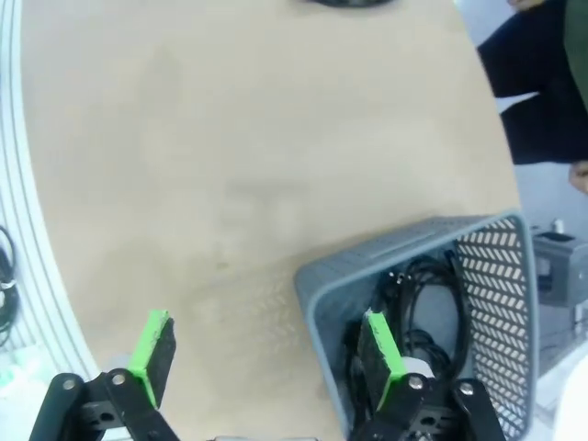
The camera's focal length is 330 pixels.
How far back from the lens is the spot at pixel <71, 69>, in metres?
Roughly 0.30 m from the viewpoint.

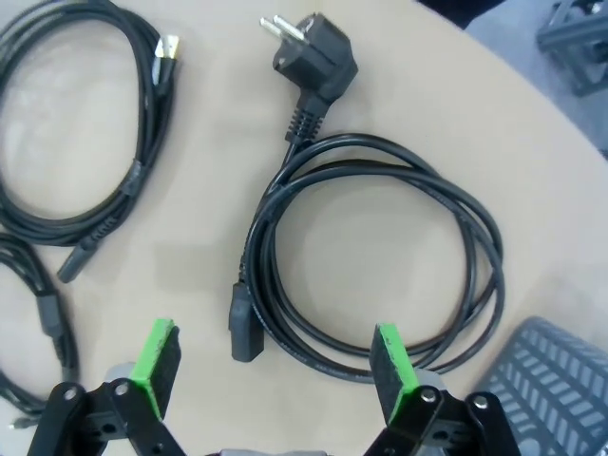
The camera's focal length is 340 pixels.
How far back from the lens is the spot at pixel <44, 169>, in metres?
Roughly 0.18 m from the viewpoint.

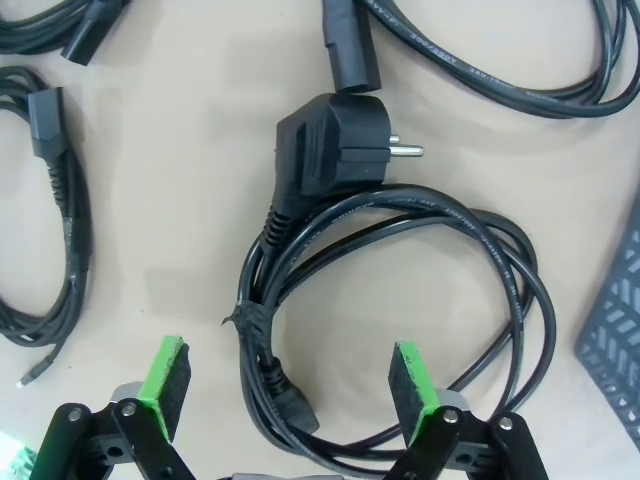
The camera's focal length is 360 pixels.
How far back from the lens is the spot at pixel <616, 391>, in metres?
Roughly 0.14 m from the viewpoint.

